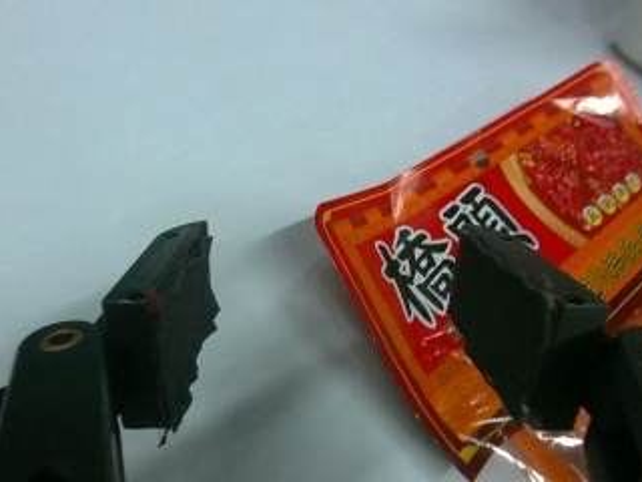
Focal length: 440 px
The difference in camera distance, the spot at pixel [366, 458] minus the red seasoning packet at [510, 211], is -0.047 m.
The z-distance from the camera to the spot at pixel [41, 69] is 0.178 m.
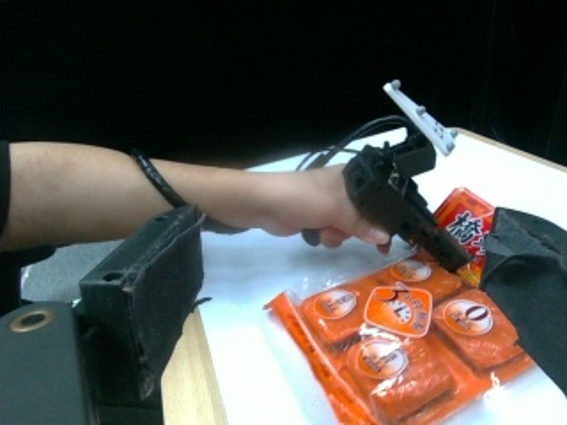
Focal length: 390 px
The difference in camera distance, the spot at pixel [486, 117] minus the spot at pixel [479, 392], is 1.269 m.
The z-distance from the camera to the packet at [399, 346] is 0.282 m.
